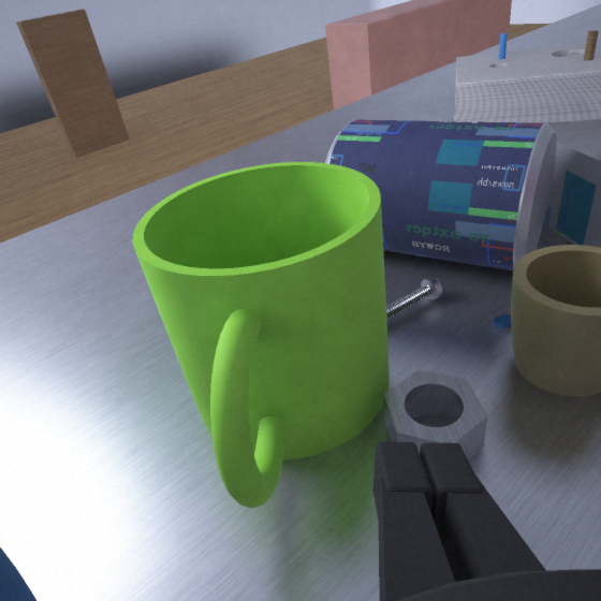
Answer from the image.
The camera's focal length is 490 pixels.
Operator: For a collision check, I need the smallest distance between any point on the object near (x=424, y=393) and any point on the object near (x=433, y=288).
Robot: 4.7cm
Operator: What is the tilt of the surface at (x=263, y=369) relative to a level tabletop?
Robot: 90°
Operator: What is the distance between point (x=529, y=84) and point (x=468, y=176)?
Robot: 26.7cm
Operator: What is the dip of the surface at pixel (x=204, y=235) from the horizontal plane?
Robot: 90°
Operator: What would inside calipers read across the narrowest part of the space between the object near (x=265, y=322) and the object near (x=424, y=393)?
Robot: 0.5cm
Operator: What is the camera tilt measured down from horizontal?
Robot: 35°
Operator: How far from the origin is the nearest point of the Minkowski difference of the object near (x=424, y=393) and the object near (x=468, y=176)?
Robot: 8.2cm
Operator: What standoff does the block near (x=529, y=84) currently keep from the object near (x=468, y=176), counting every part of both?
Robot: 18.1cm
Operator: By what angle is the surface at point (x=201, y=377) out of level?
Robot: 89°
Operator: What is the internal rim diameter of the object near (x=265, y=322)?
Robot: 8.0cm
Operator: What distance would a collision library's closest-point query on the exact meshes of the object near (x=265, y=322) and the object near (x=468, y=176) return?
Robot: 4.9cm
